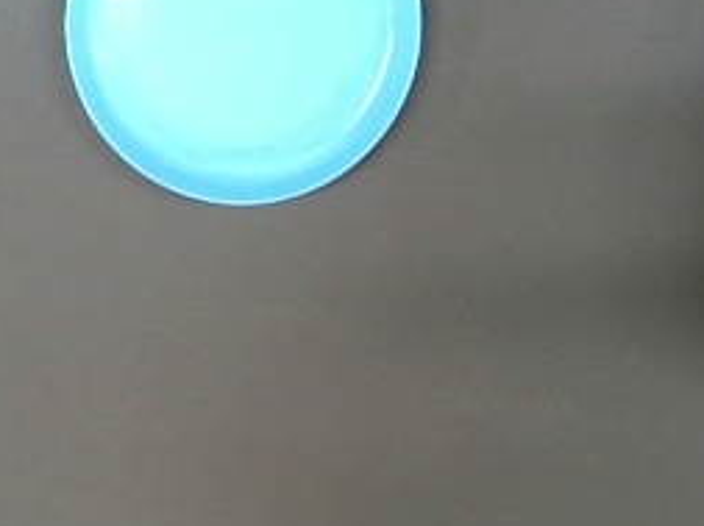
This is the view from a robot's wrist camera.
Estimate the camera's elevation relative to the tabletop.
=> The camera is at 0.590 m.
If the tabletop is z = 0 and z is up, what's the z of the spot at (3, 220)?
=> It's 0.000 m up.
